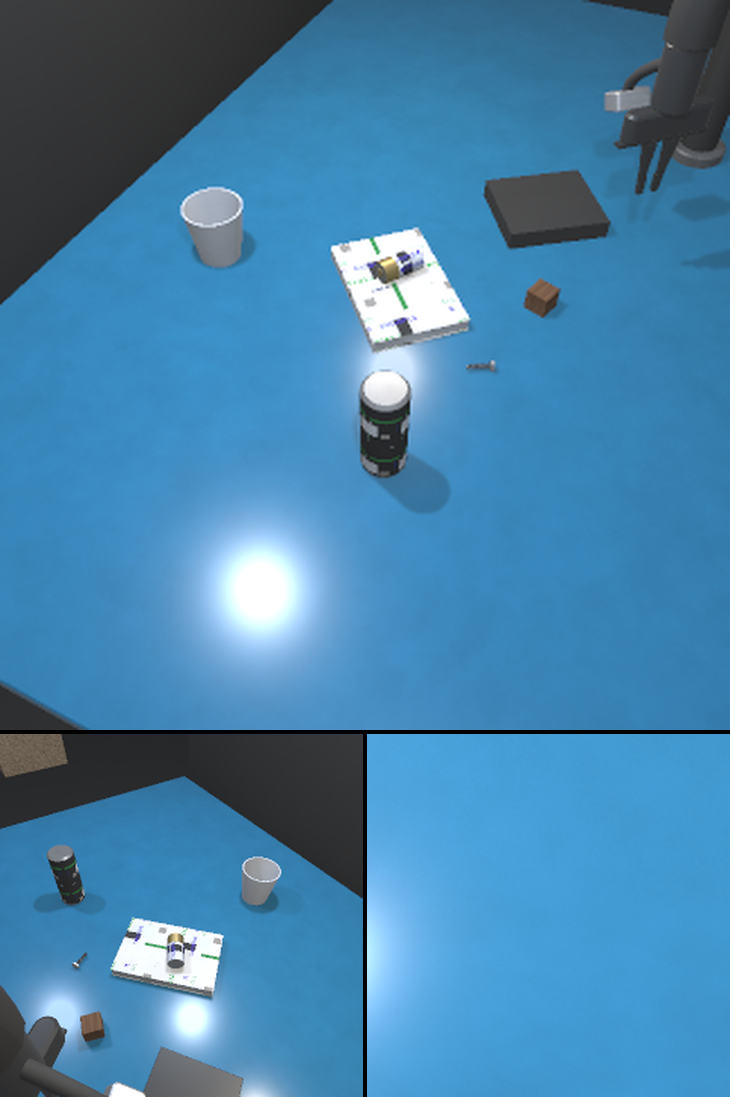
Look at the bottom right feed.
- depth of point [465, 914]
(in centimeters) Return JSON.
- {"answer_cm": 22.7}
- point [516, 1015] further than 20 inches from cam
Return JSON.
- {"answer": false}
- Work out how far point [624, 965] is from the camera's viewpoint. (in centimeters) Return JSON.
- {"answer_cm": 23.2}
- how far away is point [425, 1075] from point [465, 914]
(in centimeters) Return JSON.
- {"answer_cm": 6.8}
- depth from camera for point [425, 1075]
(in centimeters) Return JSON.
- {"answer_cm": 25.4}
